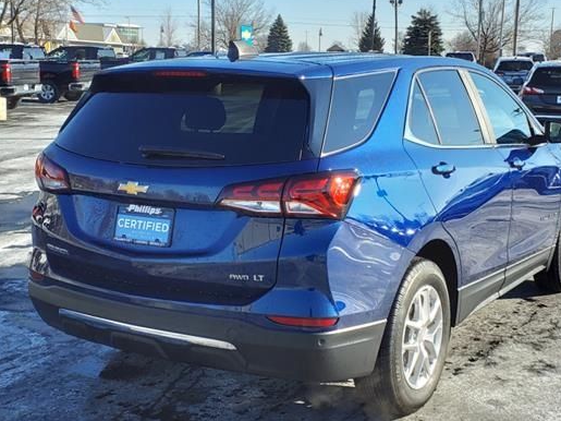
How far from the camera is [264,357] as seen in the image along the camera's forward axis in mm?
2982

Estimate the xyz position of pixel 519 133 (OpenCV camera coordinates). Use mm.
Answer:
(1591, -512, 4765)

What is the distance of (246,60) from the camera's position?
357 cm

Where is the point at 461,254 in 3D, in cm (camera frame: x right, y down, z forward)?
(96, 23, 379)

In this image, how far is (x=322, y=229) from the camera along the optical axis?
2.90 meters

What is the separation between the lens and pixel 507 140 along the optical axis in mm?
4541

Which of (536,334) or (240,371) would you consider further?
(536,334)

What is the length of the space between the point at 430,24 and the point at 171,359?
6801 centimetres

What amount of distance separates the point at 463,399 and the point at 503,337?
1042 mm

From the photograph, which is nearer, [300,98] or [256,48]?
[300,98]

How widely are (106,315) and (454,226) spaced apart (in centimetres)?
178

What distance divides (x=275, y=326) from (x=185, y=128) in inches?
38.8

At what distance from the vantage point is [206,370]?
13.7 ft

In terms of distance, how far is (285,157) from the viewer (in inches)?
117

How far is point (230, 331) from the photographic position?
298cm

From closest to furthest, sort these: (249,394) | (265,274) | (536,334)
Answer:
(265,274) < (249,394) < (536,334)

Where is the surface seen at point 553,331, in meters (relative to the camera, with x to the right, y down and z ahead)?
(1.82, 0.80, 4.74)

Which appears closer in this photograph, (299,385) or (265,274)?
(265,274)

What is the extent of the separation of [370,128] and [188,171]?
87 cm

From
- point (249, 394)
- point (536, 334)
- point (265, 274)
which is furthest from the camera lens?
point (536, 334)

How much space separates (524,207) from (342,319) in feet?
6.98

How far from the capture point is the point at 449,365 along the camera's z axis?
4175 mm

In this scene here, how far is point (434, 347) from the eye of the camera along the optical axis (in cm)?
366
